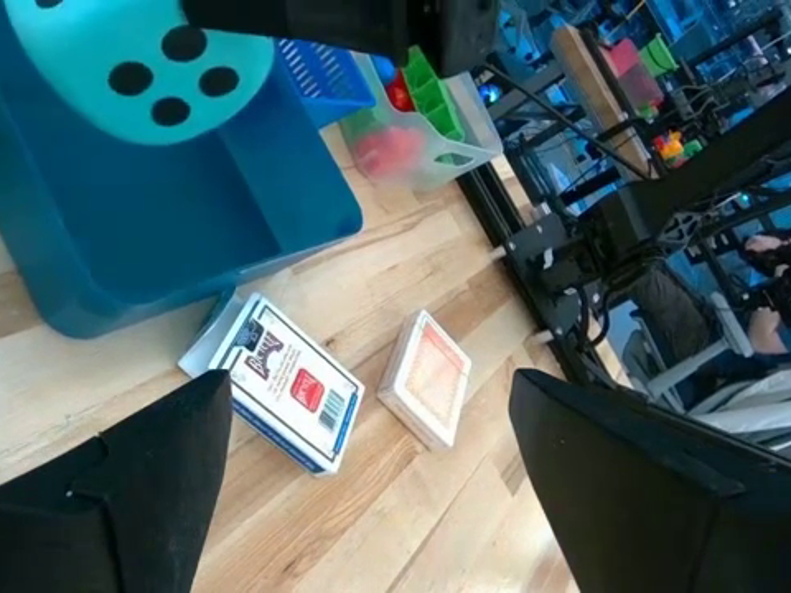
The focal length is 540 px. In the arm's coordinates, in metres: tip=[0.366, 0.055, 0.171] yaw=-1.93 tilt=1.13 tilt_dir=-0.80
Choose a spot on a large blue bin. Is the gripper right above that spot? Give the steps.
Large blue bin: at (142, 224)
Spot straight below the gripper: (66, 531)
Offset right in the picture ≈ -0.005 m (measured parallel to the ground, though from here the point appears right of the landing spot)
Offset up in the picture ≈ 0.164 m
Picture right, in the arm's axes = (cos(yaw), sin(yaw)) = (cos(-1.93), sin(-1.93)) = (-0.352, -0.936)
Picture up, in the arm's axes = (-sin(yaw), cos(yaw)) = (0.936, -0.352)
Move = offset right × picture right + offset up × picture up = -0.005 × (-0.352, -0.936) + 0.164 × (0.936, -0.352) = (0.155, -0.053) m
Goal = tip + move = (0.366, 0.055) + (0.155, -0.053) = (0.521, 0.002) m
Length of the move = √(0.155² + (-0.053)²) = 0.164 m
Lined up (within 0.02 m)? 0.164 ≥ 0.02, so no
